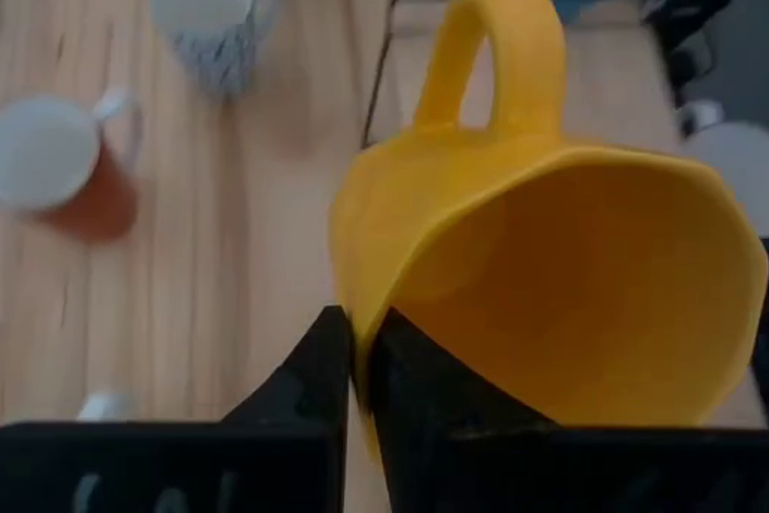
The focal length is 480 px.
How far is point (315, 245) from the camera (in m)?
0.456
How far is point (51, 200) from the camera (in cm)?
33.8
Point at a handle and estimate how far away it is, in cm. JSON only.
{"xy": [501, 11], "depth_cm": 9.5}
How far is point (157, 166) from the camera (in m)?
0.471
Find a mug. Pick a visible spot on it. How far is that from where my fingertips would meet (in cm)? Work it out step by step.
Where the fingertips would meet: at (365, 333), depth ≈ 11.0 cm
Mug: at (51, 170), depth ≈ 34.4 cm
Forward = object depth - fingertip depth = 34.4 - 11.0 = 23.4 cm
Right of the fingertips ≈ -20.4 cm
Down from the fingertips ≈ -7.6 cm
Distance = √(forward² + right² + down²) = √(23.4² + (-20.4)² + (-7.6)²) = 32.0 cm
